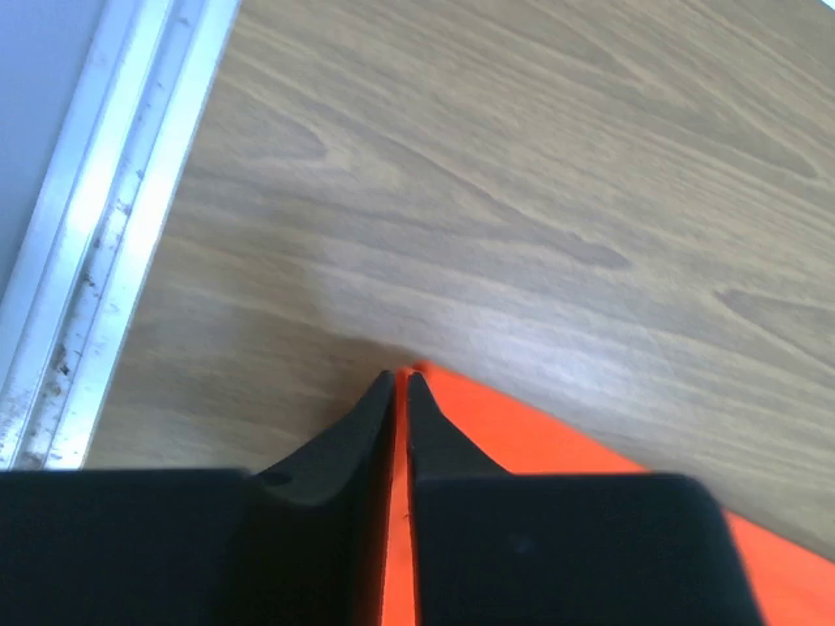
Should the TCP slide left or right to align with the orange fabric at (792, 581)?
Right!

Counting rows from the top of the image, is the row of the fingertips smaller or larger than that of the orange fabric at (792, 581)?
Smaller

